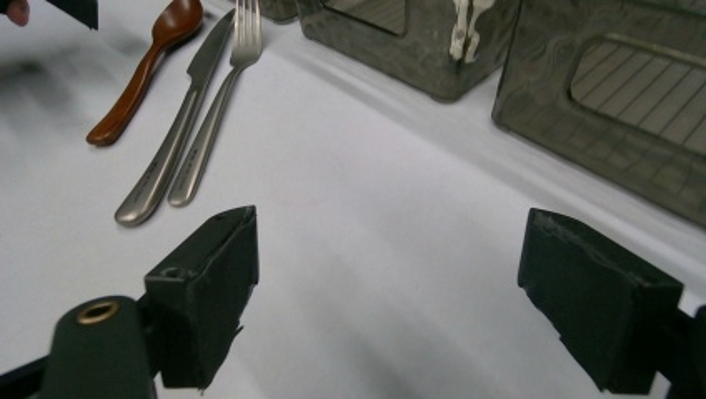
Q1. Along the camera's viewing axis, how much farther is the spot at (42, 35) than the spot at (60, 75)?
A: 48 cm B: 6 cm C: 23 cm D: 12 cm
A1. B

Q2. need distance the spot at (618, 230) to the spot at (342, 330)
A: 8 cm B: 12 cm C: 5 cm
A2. B

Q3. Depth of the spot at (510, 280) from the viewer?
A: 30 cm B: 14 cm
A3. B

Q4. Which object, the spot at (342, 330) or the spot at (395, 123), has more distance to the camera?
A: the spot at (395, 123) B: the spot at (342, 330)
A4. A

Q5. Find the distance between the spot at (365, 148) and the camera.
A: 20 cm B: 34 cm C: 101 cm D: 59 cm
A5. A

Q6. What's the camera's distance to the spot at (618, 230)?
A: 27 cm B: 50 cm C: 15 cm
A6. C

